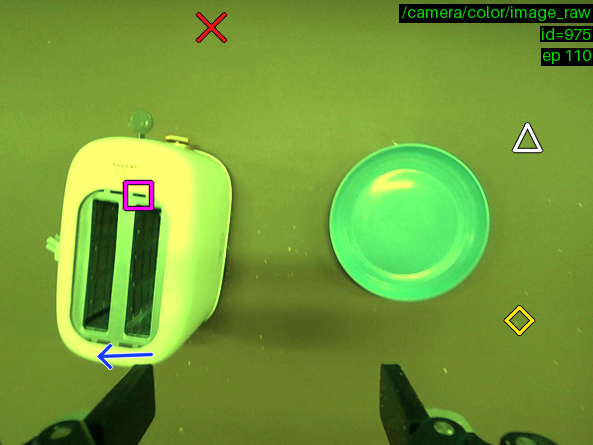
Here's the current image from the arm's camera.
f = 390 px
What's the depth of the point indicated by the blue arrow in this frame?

36.5 cm

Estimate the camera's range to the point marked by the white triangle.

49.4 cm

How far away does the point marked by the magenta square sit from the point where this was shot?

35.7 cm

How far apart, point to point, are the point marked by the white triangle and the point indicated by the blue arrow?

55.7 cm

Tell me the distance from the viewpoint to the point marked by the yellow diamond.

51.2 cm

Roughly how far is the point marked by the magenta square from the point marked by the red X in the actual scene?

26.9 cm

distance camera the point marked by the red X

49.5 cm

